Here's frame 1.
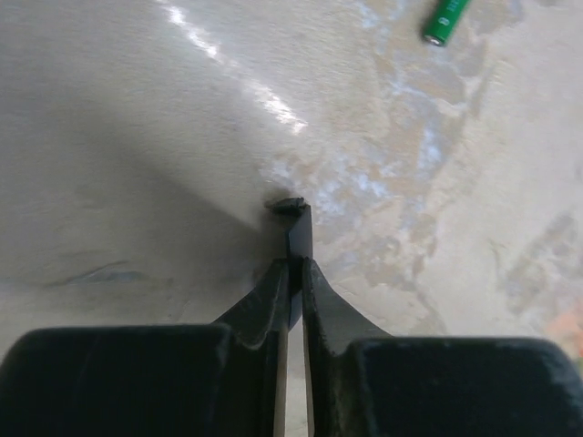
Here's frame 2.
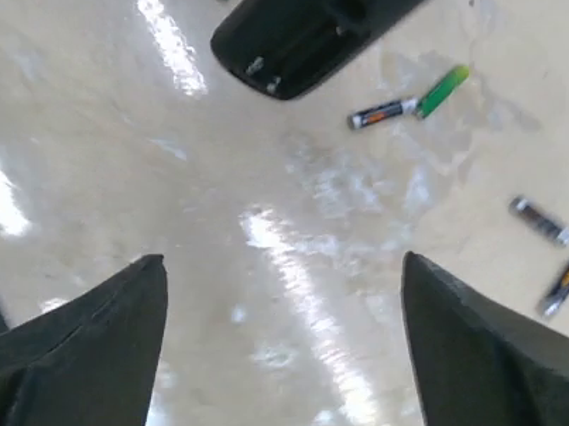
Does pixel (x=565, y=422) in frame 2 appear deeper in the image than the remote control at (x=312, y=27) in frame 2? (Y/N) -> N
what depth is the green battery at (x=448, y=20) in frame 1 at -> 5.3 inches
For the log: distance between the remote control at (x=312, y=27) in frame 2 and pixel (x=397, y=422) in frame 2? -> 9.2 inches
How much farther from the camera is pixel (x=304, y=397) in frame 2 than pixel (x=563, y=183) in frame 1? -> 3.1 inches
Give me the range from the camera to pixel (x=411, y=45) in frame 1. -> 5.6 inches
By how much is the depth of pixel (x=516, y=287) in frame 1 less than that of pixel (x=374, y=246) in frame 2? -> 2.3 inches
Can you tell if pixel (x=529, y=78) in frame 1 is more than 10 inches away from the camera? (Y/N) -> N
